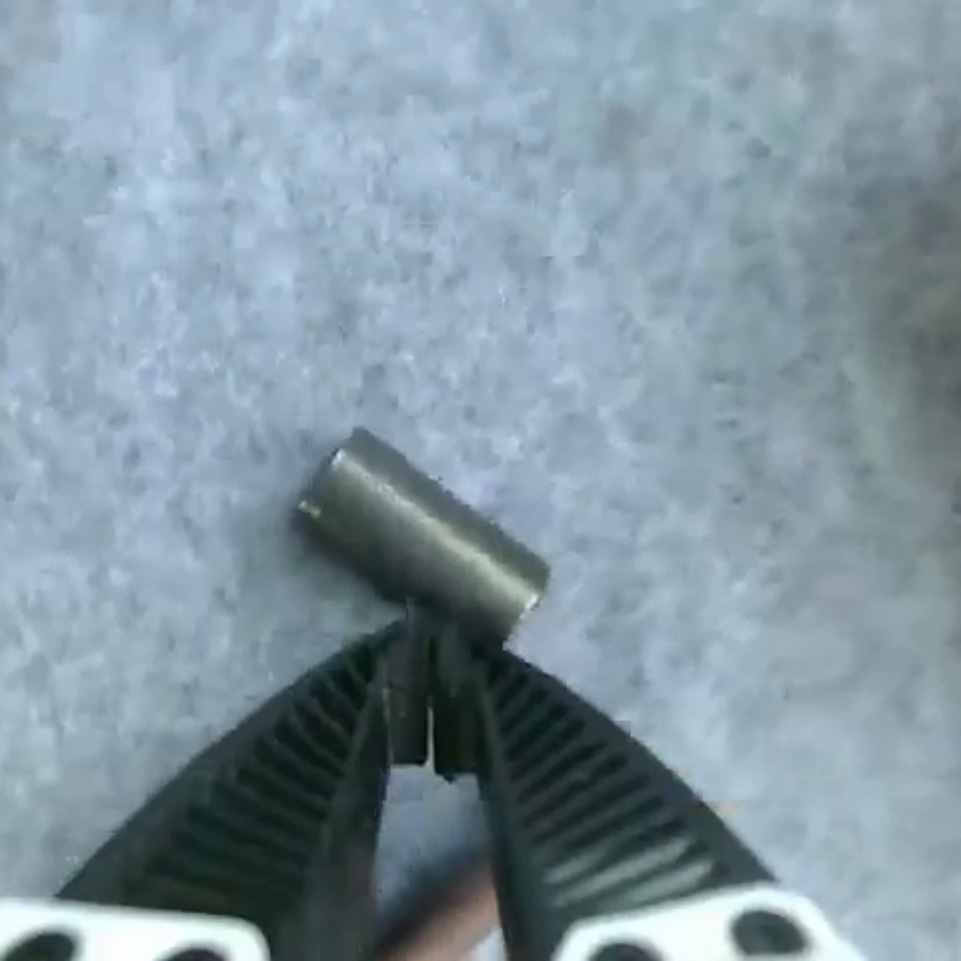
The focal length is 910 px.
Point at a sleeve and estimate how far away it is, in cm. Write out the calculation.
Location: (419, 535)
Opposite edges: (318, 468), (519, 619)
Size in the image = √((519 − 318)² + (619 − 468)²) = 251 px
Real size ≈ 3.4 cm
Depth = focal length × real size / size in the image = 910 × 3.4 / 251 = 12.3 cm
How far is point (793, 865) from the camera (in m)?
0.14
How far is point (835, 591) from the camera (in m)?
0.14
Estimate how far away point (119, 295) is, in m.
0.13
